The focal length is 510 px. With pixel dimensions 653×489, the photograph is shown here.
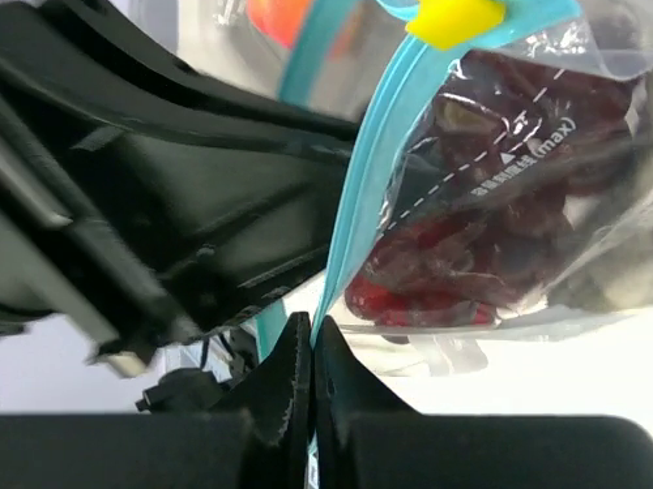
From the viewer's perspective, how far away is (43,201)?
0.414 ft

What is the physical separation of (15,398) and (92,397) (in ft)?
0.353

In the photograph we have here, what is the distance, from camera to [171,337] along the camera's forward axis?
0.148 metres

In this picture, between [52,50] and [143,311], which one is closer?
[52,50]

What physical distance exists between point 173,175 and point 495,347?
0.888 ft

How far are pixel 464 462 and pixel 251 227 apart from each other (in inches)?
4.59

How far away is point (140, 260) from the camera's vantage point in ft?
0.440

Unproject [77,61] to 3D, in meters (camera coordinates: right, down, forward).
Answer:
(-0.062, -0.045, 0.126)

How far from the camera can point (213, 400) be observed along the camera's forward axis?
47.4cm

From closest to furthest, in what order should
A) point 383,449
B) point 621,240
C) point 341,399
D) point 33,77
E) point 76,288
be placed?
point 383,449 → point 341,399 → point 33,77 → point 76,288 → point 621,240

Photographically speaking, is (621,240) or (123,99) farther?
(621,240)

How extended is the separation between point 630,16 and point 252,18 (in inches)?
9.38

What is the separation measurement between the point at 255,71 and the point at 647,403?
0.417 meters

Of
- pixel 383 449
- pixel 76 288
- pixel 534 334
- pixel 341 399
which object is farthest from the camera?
pixel 534 334

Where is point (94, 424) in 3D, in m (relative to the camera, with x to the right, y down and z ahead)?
(-0.016, 0.012, 0.034)

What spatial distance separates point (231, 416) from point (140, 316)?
4.70 inches

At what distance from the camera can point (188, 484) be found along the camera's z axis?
3.1cm

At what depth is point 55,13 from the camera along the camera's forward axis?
0.137 m

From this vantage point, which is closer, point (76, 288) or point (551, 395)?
point (76, 288)

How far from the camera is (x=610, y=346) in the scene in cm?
28.2

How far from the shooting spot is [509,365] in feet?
1.097

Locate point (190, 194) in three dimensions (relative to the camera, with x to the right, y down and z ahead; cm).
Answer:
(-3.7, -1.3, 13.7)

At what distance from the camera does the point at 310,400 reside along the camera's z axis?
3.43 inches
